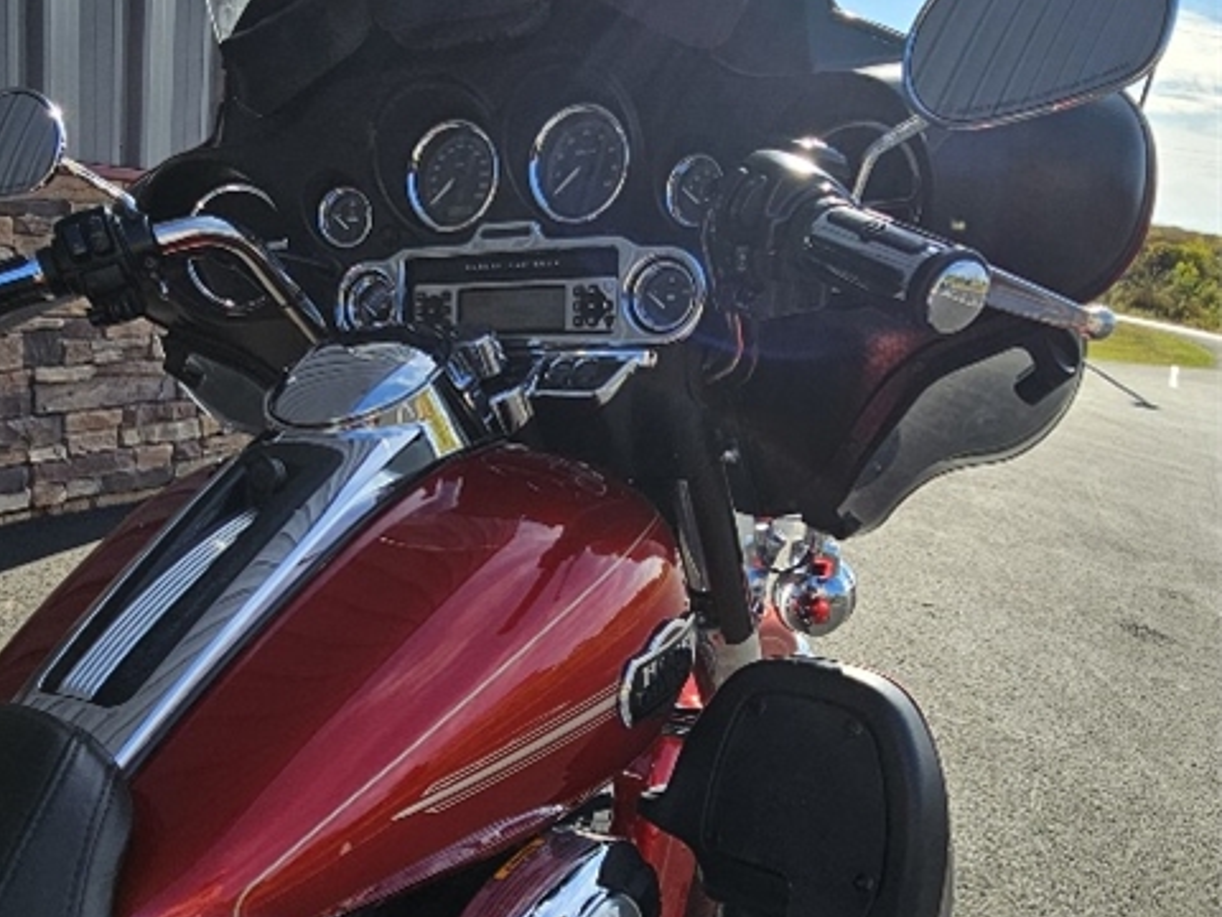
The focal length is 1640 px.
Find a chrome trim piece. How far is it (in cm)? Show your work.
Pixel: (253, 584)
Opposite edges: (95, 737), (421, 426)
Size in pixels = √((421 − 95)² + (737 − 426)²) = 451 px
Real size ≈ 26.5 cm
Distance = focal length × real size ÷ size in pixels = 1640 × 26.5 ÷ 451 = 96.4 cm
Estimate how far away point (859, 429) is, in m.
1.24
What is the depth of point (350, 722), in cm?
90.5
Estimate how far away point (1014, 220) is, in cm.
118.9
